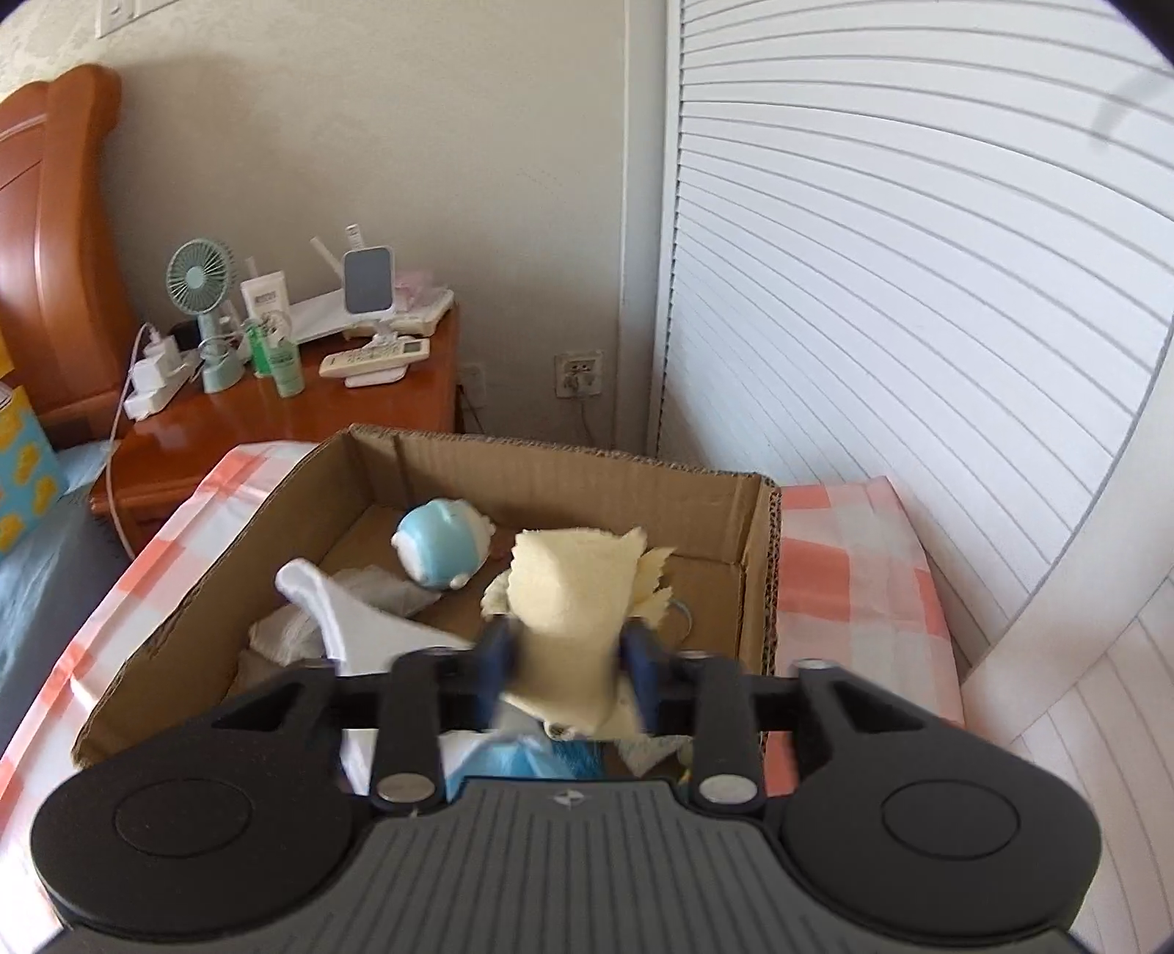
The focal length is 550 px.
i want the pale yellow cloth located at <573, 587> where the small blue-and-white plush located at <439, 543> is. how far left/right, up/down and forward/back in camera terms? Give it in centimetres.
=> 6.5 left; 0.2 up; 12.0 forward
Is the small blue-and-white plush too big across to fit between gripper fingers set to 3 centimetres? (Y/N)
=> Y
